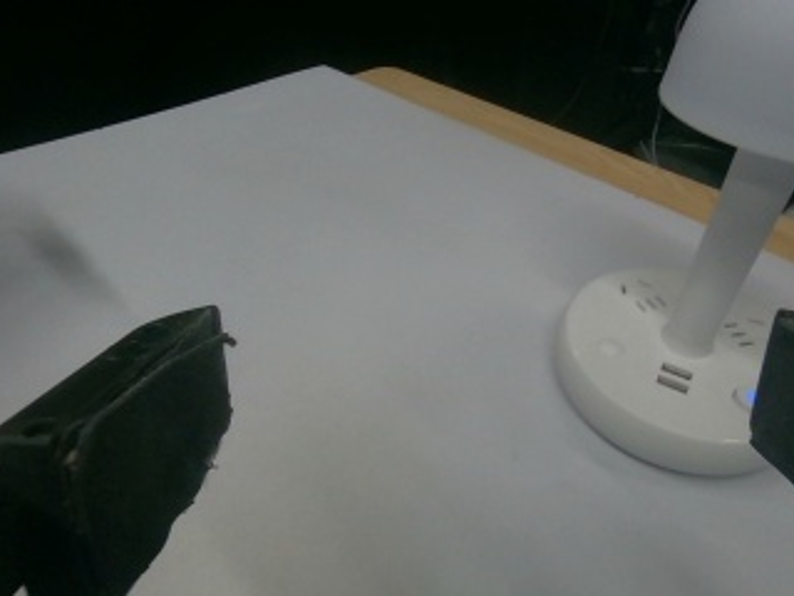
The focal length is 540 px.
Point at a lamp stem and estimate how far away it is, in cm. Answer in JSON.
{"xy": [760, 180], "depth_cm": 19.4}
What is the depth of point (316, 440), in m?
0.25
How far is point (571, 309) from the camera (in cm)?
27.3
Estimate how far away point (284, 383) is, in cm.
27.0
